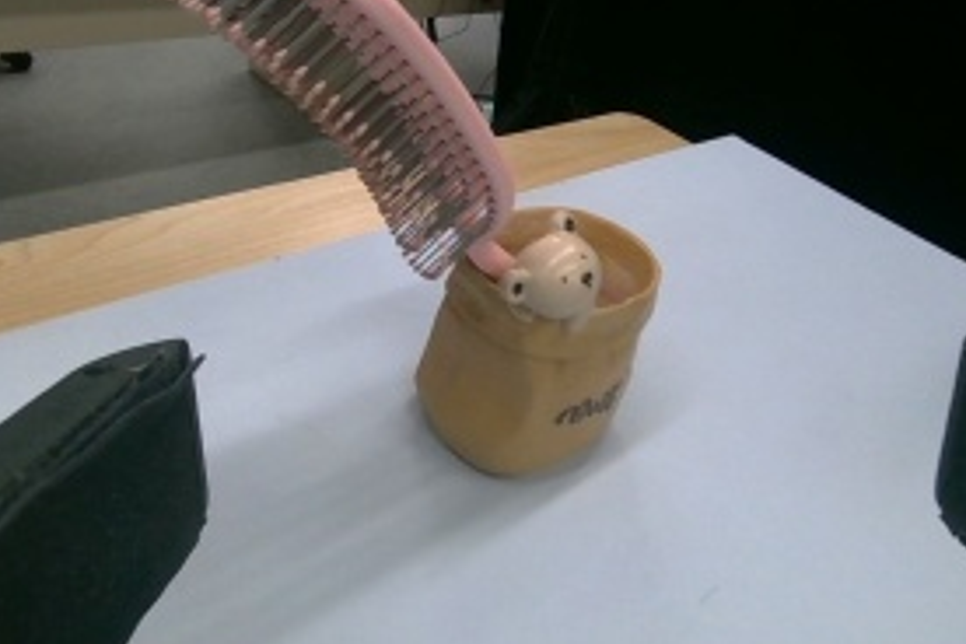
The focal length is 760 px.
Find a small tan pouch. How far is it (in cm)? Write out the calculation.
Position in the image: (523, 379)
Endpoints: (438, 309), (627, 372)
Apparent span = √((627 - 438)² + (372 - 309)²) = 199 px
Actual span ≈ 7.3 cm
Depth = focal length × actual span / apparent span = 760 × 7.3 / 199 = 27.9 cm
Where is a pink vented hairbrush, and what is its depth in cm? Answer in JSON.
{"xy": [323, 29], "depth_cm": 16.8}
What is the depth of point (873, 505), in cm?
31.3
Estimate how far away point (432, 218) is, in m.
0.212
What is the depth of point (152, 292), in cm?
34.1
